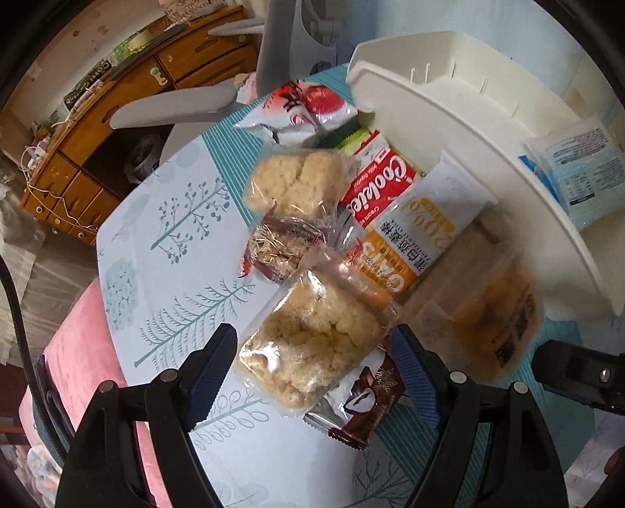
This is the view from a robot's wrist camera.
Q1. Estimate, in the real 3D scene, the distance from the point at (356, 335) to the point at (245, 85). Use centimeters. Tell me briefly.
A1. The Euclidean distance from the point at (356, 335) to the point at (245, 85) measures 72.0cm.

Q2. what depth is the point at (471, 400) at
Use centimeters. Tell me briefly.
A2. Seen from the camera, the point at (471, 400) lies at a depth of 5.6cm.

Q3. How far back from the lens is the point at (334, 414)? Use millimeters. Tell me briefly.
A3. In this image, the depth of the point at (334, 414) is roughly 138mm.

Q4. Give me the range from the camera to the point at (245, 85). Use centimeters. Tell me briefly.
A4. Along the camera's viewing axis, the point at (245, 85) is 53.3cm out.

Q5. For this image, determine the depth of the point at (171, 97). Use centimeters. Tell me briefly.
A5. Seen from the camera, the point at (171, 97) lies at a depth of 25.1cm.

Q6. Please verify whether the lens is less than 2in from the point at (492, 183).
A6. no

